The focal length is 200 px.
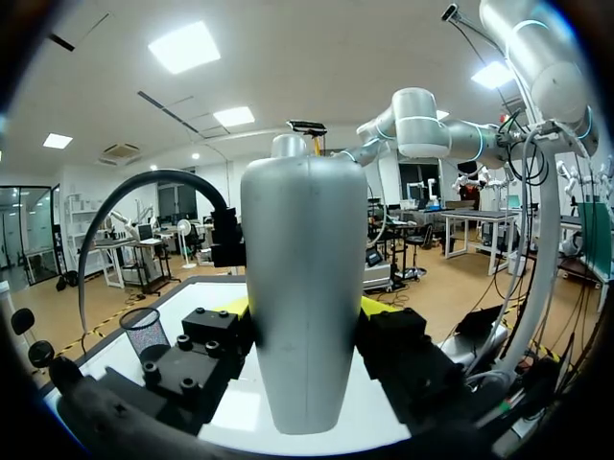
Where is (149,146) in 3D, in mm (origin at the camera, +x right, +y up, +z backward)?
(-3261, 1613, -3020)

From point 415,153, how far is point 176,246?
5.947m

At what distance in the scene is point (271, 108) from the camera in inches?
114.29

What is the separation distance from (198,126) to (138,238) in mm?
2151

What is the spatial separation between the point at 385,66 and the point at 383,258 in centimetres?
248.3

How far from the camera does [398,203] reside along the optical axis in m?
4.945

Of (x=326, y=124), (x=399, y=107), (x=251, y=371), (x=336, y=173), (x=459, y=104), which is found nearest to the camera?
(x=336, y=173)

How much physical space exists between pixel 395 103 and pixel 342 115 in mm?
3449

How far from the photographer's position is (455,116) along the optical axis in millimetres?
2893

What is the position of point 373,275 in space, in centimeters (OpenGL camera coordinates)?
(73.6, -56.9, -209.5)

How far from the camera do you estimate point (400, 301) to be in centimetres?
179.4

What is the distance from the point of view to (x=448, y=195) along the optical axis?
4.534m

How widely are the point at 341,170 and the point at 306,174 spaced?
0.014 m

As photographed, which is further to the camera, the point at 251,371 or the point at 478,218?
the point at 478,218

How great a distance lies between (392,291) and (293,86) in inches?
114.03

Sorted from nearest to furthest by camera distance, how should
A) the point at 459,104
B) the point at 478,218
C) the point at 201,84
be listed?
the point at 201,84 → the point at 478,218 → the point at 459,104

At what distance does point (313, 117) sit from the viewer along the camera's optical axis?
339.3cm

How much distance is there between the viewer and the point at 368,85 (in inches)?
90.69

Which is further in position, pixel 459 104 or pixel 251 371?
pixel 459 104

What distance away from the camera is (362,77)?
2092mm

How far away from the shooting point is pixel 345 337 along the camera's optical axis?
82 millimetres

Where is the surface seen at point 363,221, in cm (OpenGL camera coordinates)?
(2.3, 0.1, -8.2)

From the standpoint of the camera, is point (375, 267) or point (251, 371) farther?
point (375, 267)
